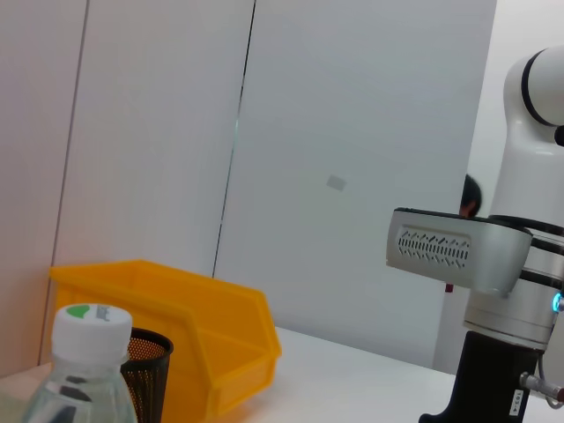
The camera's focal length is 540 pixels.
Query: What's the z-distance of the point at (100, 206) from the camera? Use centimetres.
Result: Roughly 65.3 centimetres.
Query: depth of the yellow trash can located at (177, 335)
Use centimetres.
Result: Roughly 49.3 centimetres.
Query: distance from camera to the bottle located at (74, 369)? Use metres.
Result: Roughly 0.215 metres.
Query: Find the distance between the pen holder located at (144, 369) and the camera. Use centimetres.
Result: Roughly 39.4 centimetres.
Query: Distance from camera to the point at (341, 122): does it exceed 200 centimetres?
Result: No.
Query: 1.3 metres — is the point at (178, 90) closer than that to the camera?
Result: Yes.
